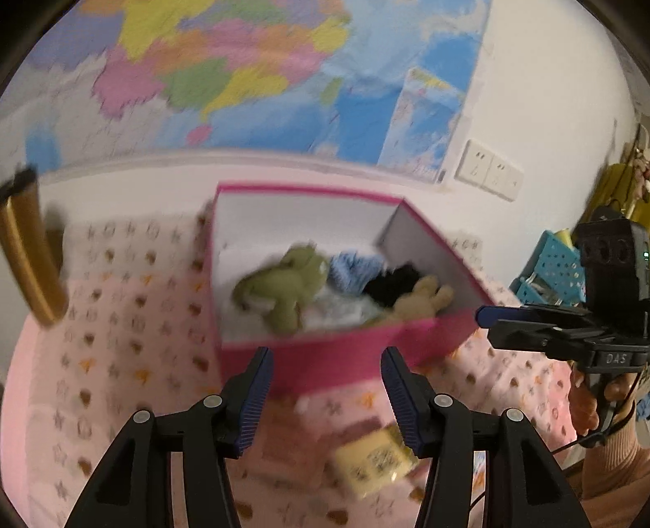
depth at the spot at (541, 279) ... 67.5 cm
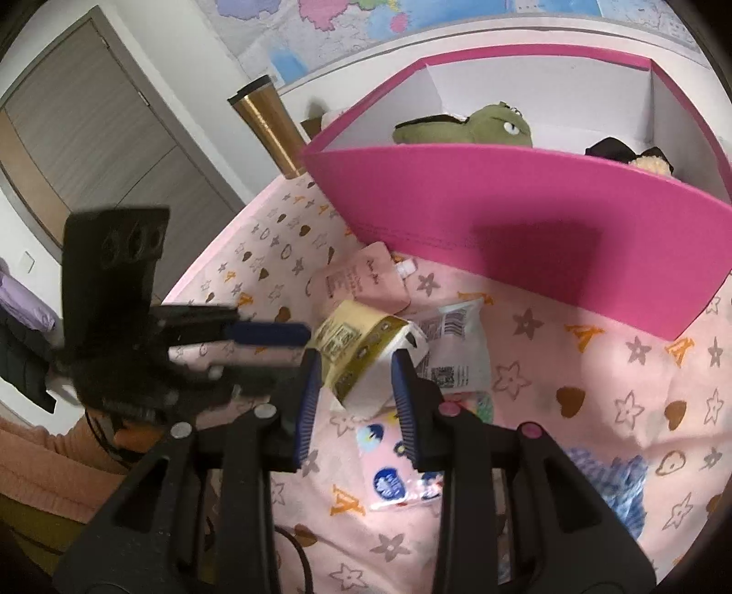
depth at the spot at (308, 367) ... 10.0 cm
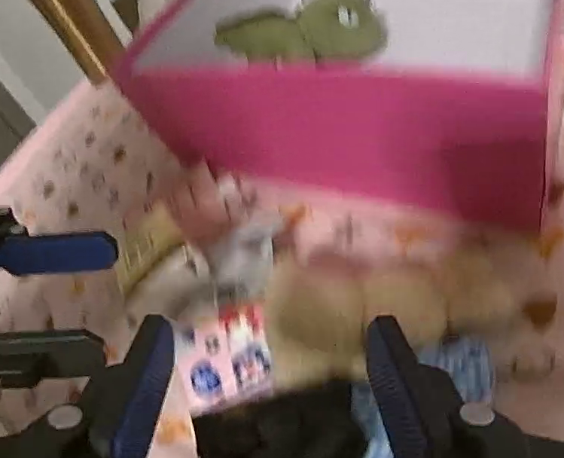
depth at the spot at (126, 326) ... 29.4 cm
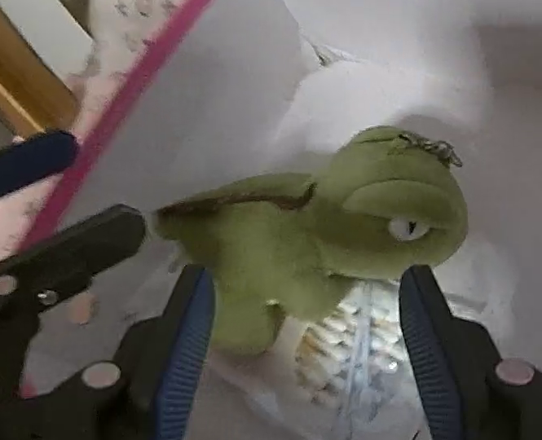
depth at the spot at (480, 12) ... 20.1 cm
